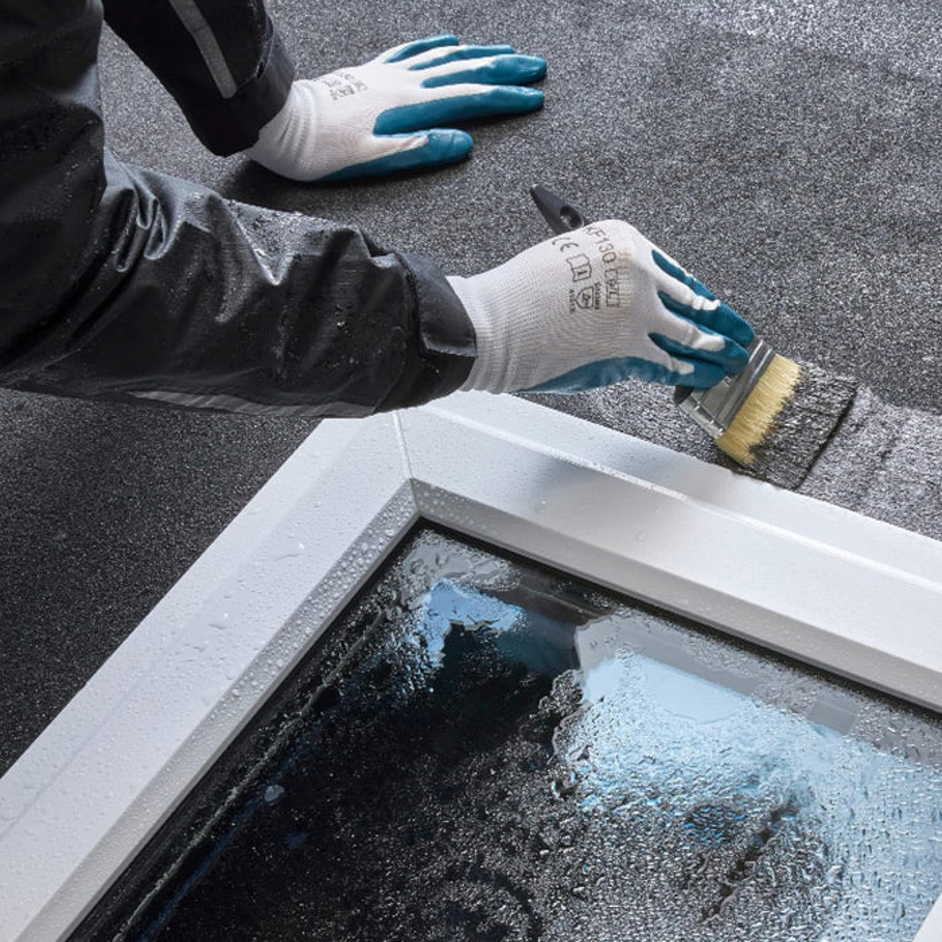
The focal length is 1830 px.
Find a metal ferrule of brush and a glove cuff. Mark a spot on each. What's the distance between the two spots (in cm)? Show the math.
Metal ferrule of brush: pixel (724, 393), depth ≈ 114.3 cm
Glove cuff: pixel (499, 329), depth ≈ 107.9 cm
Gap across the image ≈ 14.6 cm
Depth gap = 114.3 − 107.9 = 6.4 cm
Total distance = √(gap across the image² + depth gap²) = √(14.6² + 6.4²) = 15.9 cm
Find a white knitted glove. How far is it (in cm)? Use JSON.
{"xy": [596, 316], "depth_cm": 108.1}
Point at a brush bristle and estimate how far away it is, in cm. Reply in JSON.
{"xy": [761, 411], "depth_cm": 114.4}
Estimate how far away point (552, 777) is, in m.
1.018
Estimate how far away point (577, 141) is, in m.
1.364
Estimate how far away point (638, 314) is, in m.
1.085
